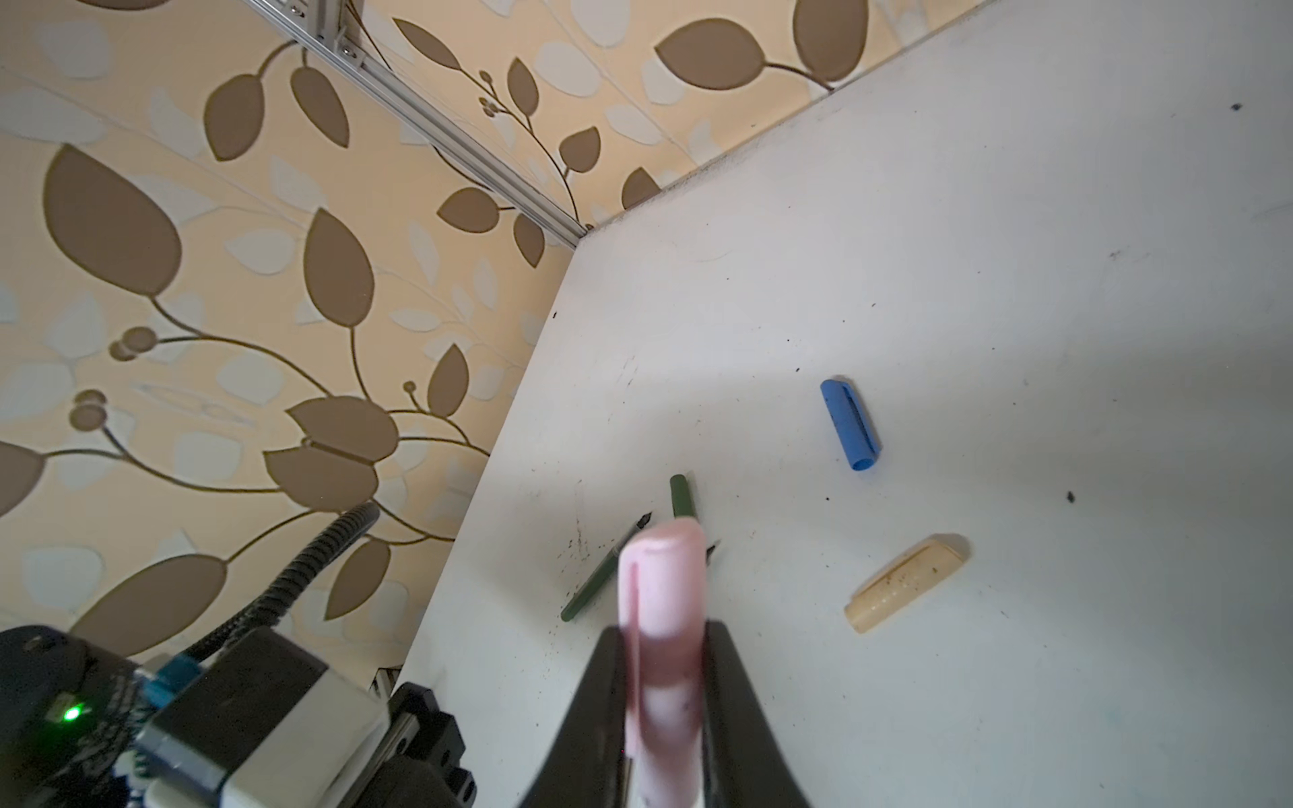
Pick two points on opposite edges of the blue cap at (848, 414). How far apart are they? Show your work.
Physical size ≈ 5.6 cm
Edge pixels: (834, 378), (869, 467)
Apparent size = √((869 − 834)² + (467 − 378)²) = 96 px
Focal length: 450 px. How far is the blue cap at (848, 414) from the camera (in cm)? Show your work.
Distance = focal length × physical size ÷ apparent size = 450 × 5.6 ÷ 96 = 26.2 cm
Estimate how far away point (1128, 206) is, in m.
0.213
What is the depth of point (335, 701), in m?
0.127
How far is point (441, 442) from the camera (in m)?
0.722
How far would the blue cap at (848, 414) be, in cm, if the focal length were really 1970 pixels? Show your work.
Distance = focal length × physical size ÷ apparent size = 1970 × 5.6 ÷ 96 = 114.9 cm
